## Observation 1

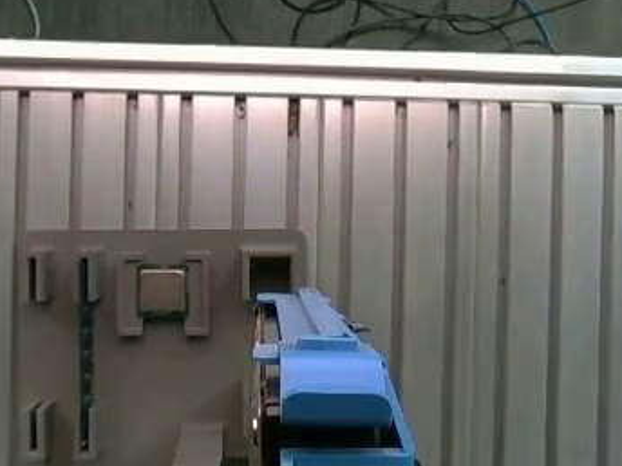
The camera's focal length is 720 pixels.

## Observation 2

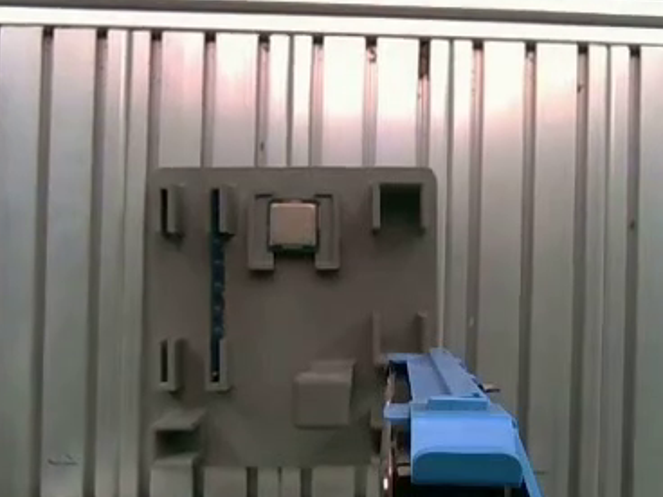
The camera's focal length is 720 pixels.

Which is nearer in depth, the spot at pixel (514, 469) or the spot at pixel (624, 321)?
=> the spot at pixel (514, 469)
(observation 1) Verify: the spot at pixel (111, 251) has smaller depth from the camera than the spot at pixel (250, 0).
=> yes
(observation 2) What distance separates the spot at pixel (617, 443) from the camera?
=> around 514 mm
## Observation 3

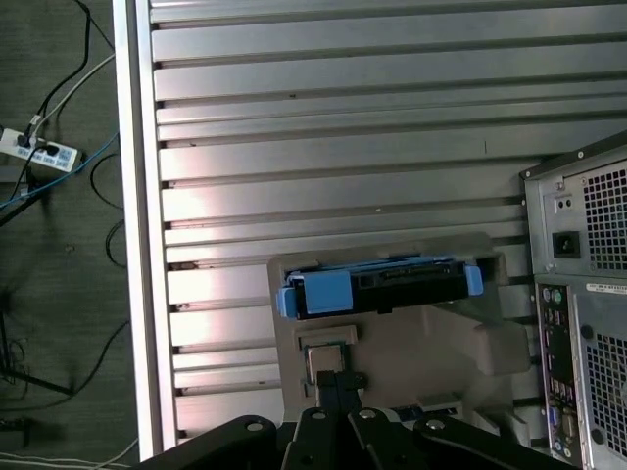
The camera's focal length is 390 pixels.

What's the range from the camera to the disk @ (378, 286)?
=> around 222 mm
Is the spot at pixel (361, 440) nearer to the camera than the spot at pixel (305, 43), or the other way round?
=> the spot at pixel (361, 440)
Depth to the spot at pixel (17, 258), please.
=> around 1187 mm
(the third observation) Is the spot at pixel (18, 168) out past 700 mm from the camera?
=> yes
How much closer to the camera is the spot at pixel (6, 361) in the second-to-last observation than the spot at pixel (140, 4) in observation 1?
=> 796 mm
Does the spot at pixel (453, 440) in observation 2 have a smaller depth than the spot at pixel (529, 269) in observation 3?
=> yes
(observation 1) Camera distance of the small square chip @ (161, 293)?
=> around 506 mm
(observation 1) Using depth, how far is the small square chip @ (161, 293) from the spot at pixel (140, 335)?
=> around 35 mm
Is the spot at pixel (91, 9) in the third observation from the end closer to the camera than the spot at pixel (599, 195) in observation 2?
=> no
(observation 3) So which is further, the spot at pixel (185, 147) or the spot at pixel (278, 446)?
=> the spot at pixel (185, 147)
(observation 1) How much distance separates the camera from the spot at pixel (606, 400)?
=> around 559 mm
